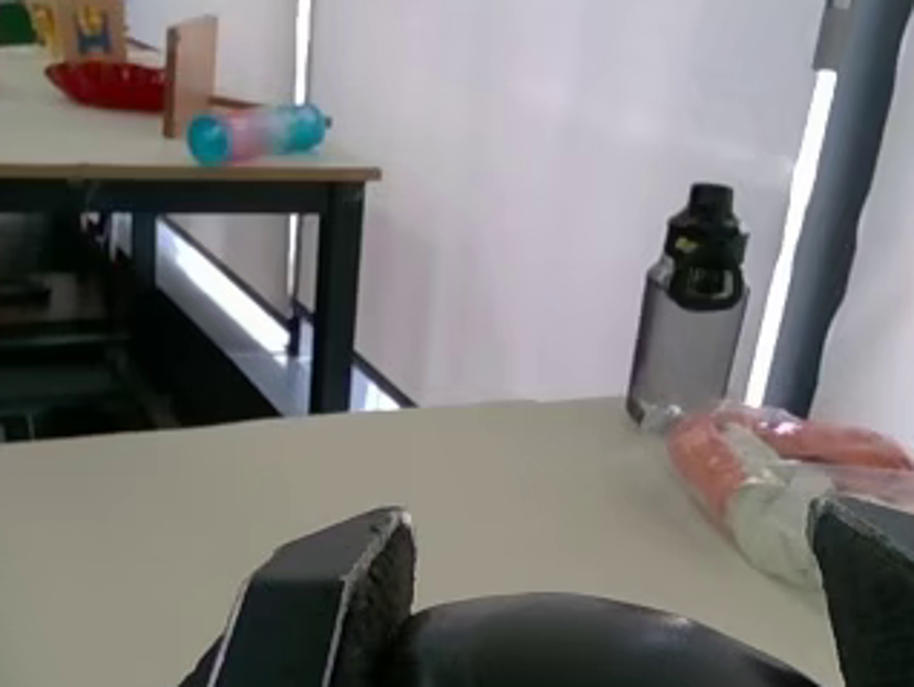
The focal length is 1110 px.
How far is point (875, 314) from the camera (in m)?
1.089
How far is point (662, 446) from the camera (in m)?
0.966
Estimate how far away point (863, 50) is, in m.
1.041
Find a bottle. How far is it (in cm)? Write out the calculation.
Location: (691, 320)
Edges: (646, 299), (742, 314)
Apparent span = sqrt((742 - 646)**2 + (314 - 299)**2) = 97 px
True span ~ 8.2 cm
Distance = focal length * true span / apparent span = 1110 * 8.2 / 97 = 93.8 cm
